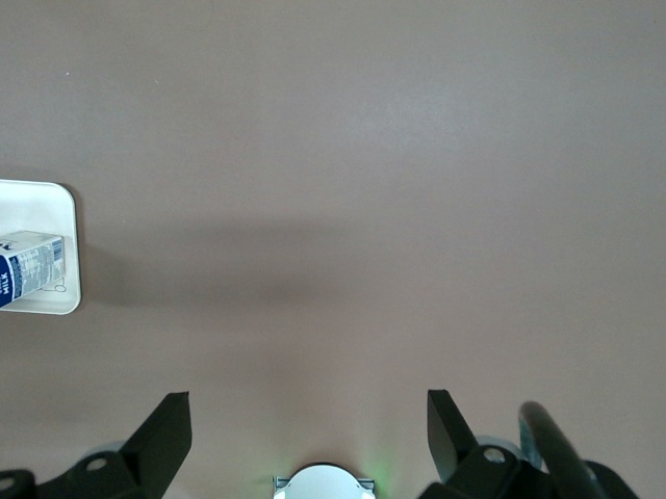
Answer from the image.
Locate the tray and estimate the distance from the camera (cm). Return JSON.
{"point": [65, 301], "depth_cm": 67.1}

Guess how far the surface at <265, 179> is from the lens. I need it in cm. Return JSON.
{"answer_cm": 62.3}

